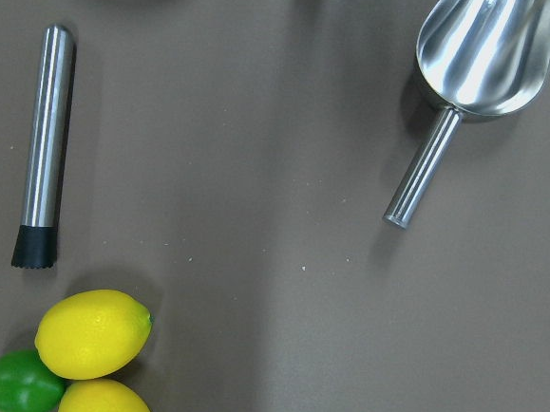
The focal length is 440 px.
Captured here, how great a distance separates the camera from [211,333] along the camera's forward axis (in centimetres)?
37.5

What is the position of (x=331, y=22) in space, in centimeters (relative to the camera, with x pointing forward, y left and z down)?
(37.0, -4.7, -15.4)

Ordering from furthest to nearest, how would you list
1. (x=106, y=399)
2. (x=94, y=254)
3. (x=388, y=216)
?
(x=94, y=254), (x=106, y=399), (x=388, y=216)

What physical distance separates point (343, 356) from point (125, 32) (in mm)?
335

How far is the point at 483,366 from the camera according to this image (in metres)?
0.359

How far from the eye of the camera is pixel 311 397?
36.8 cm

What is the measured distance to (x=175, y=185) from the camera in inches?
14.88

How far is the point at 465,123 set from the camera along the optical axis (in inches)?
14.22

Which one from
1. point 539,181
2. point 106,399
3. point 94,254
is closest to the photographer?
point 106,399

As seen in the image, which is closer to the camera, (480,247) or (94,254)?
(480,247)

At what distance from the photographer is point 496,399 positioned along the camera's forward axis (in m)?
0.358

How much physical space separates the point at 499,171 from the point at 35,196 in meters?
0.383

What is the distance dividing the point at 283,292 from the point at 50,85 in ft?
0.860

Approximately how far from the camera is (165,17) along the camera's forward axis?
1.247 ft

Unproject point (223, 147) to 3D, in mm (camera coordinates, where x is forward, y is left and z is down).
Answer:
(375, 44, -50)

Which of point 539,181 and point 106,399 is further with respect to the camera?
point 539,181

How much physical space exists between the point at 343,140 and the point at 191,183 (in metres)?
0.134

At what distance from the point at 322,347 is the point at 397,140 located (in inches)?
7.23

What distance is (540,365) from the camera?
356mm

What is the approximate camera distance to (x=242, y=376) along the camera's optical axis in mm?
373

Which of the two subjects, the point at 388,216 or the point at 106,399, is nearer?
the point at 388,216

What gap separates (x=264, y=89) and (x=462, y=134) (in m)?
0.167

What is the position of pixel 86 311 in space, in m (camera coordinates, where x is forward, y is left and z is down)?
(0.329, 0.142, 0.080)
